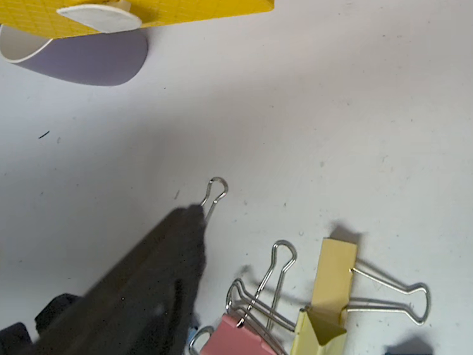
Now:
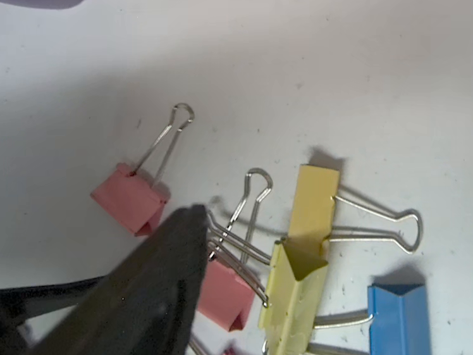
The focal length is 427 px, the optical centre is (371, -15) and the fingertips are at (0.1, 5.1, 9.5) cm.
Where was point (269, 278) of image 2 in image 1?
[293, 345]
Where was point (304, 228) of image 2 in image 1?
[325, 297]
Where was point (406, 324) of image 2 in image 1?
out of view
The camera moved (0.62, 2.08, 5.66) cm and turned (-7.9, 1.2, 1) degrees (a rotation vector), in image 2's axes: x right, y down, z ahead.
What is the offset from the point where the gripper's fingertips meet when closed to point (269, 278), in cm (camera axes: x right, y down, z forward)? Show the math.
In image 1: (293, 345)
Lens distortion: small
Corrected for the turn = (293, 345) rotated by (7.9, -1.2, -1) degrees = (297, 257)
Disparity in x = 297 - 269 = 28 px
Pixels from centre = 297 - 371 = -74 px
Depth = (focal length * move right - pixels from centre * move ahead) / disparity = (427 * 0.62 - (-74) * 5.66) / 28 = (264.74 - (-418.84)) / 28 = 683.58 / 28 = 24.4 cm
Right of the camera ≈ -5.9 cm
Down from the camera ≈ 15.7 cm
Offset = (right, down, depth) - fingertips = (-5.9, 15.7, 24.4) - (0.1, 5.1, 9.5) = (-6.0, 10.6, 14.9) cm
If I closed now, would that point be between the fingertips? no
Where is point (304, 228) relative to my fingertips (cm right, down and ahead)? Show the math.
In image 1: (325, 297)
Lens distortion: small
Corrected for the turn = (325, 297) rotated by (7.9, -1.2, -1) degrees = (325, 216)
Disparity in x = 325 - 304 = 21 px
Pixels from centre = 325 - 371 = -46 px
Depth = (focal length * move right - pixels from centre * move ahead) / disparity = (427 * 0.62 - (-46) * 5.66) / 21 = (264.74 - (-260.36)) / 21 = 525.1 / 21 = 25.0 cm
Right of the camera ≈ -3.9 cm
Down from the camera ≈ 13.3 cm
Offset = (right, down, depth) - fingertips = (-3.9, 13.3, 25.0) - (0.1, 5.1, 9.5) = (-4.0, 8.2, 15.5) cm
If I closed now, would that point be between the fingertips? no
